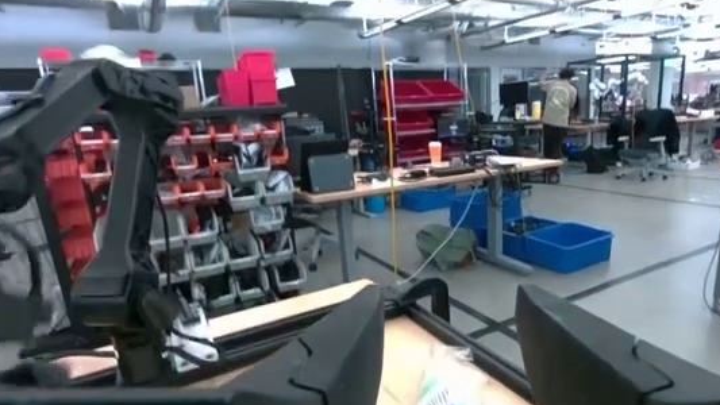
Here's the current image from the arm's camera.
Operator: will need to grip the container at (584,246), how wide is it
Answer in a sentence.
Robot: The real width of the container at (584,246) is roughly 2.0 ft.
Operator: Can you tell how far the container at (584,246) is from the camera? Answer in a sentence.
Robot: The photo places the container at (584,246) at a depth of 9.7 ft.
